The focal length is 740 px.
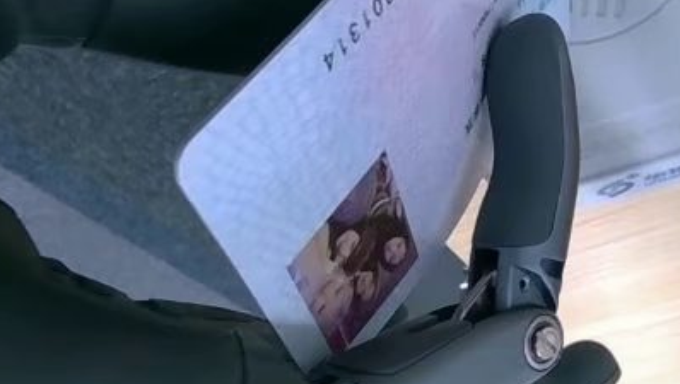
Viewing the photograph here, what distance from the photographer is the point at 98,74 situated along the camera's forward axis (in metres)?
1.251

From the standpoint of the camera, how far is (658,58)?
0.489 feet

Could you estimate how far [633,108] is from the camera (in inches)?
6.28

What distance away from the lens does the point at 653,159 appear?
0.559 feet

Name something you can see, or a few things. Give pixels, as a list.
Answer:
- ID card [397, 91]
